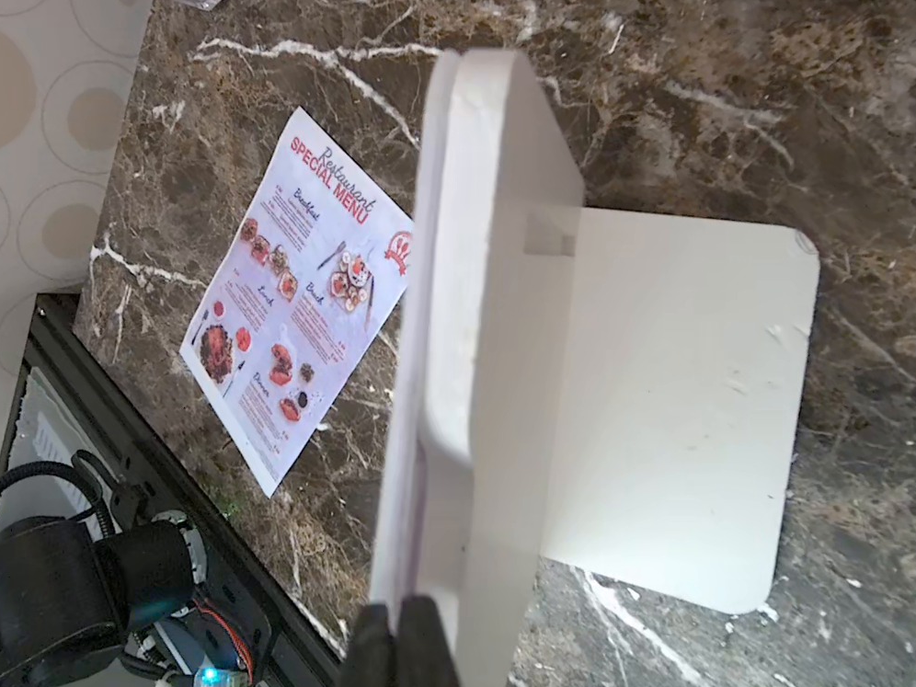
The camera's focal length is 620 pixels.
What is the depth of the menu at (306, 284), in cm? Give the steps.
True size ≈ 20.6 cm
Edge pixels: (232, 437), (362, 171)
Apparent size = √((362 - 232)² + (437 - 171)²) = 296 px
Depth = focal length × true size / apparent size = 620 × 20.6 / 296 = 43.1 cm
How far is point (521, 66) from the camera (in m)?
0.10
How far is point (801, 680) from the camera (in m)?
0.24
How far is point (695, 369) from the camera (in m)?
0.26
